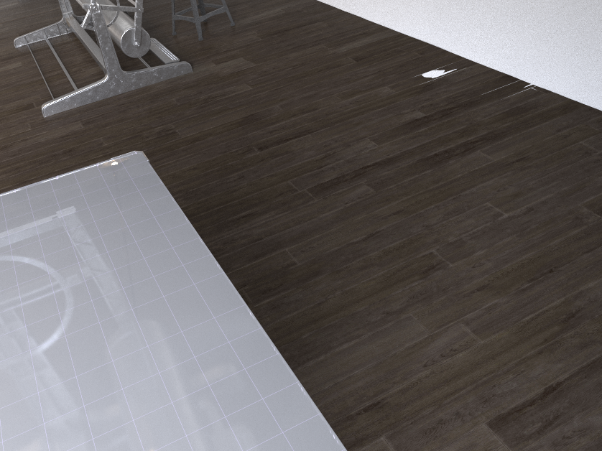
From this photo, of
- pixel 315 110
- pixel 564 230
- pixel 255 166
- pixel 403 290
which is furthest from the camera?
pixel 315 110

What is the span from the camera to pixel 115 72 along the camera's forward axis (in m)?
3.89

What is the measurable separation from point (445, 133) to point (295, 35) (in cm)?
185

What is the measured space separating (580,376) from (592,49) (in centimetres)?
244

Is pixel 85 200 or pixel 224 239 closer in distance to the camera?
pixel 85 200

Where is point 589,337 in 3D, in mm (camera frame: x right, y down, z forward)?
(844, 324, 1914)

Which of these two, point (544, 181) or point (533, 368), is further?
point (544, 181)

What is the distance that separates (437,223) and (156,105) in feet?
6.65

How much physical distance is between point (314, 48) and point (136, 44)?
1157mm

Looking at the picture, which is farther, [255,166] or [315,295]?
[255,166]

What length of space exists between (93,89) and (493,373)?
3.02 m

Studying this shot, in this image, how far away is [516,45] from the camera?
3.77 m

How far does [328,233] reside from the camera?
249 cm

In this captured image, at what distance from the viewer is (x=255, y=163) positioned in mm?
3015

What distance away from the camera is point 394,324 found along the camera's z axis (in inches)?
80.8

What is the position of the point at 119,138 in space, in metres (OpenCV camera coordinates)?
(-0.99, -0.47, 3.44)

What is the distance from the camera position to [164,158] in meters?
3.18

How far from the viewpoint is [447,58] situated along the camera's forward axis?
375 centimetres

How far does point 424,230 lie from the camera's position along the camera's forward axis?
2.43 metres

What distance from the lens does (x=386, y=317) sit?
2083 millimetres

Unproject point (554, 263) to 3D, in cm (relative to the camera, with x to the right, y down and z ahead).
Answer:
(86, 13, 219)

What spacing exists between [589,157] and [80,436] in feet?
7.94

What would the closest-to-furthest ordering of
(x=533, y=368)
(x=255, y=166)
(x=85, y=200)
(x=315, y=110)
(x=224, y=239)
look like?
(x=85, y=200) < (x=533, y=368) < (x=224, y=239) < (x=255, y=166) < (x=315, y=110)
